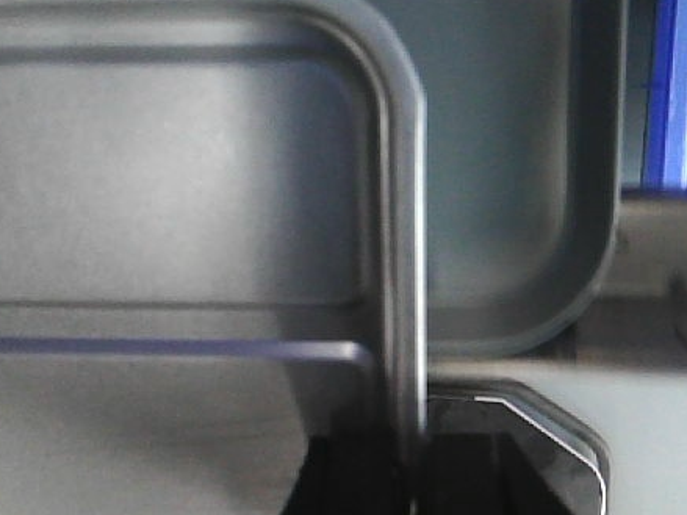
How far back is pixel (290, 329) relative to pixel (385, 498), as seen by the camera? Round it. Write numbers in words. One inch
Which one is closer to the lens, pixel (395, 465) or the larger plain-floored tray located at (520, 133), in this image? Pixel (395, 465)
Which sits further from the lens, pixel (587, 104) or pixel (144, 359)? Pixel (587, 104)
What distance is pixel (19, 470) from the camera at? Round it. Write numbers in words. Six inches
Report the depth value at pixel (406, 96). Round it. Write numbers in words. Four inches
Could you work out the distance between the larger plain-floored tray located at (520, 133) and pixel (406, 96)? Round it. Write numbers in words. Four inches
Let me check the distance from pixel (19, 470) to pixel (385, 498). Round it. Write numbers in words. Three inches
